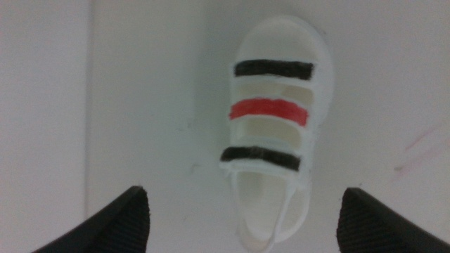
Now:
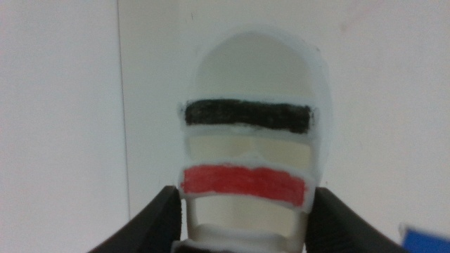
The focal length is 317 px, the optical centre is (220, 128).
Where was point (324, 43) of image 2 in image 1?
[381, 187]
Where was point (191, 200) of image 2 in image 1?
moved
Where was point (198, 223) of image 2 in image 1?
moved
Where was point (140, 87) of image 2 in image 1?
hidden
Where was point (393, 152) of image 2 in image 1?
out of view
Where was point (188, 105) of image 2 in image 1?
moved
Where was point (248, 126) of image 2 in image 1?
moved
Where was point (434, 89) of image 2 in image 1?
out of view
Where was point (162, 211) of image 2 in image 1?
on the gripper
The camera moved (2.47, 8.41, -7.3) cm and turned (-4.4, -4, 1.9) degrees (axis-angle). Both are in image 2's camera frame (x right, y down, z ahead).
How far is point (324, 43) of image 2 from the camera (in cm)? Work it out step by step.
In image 1: (381, 187)
Lens distortion: small
Corrected for the turn = (381, 187) rotated by (4.4, 4, -1.9) degrees = (409, 158)
Shift in y = 158 - 43 = 115 px
Pixels from centre = 158 - 128 = 30 px
Depth = (focal length * move down - pixels from centre * move ahead) / shift = (317 * 8.41 - 30 * (-7.3)) / 115 = (2665.97 - (-219)) / 115 = 2884.97 / 115 = 25.1 cm
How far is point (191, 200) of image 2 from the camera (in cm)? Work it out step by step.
In image 1: it moved, so can't triangulate
Estimated depth ~ 10.2 cm
